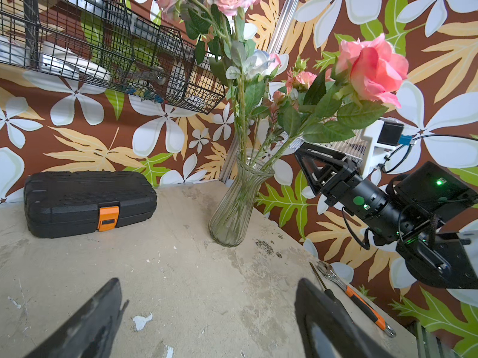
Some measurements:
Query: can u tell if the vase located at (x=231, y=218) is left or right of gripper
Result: right
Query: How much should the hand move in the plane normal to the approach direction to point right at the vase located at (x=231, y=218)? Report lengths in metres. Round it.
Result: right: 0.06, down: 0.22
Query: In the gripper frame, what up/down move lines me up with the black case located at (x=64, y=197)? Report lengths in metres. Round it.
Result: down: 0.12
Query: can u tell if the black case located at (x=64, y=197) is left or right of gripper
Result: left
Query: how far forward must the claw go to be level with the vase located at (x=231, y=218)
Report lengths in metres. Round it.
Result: 0.34
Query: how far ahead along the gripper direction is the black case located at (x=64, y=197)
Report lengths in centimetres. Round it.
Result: 26
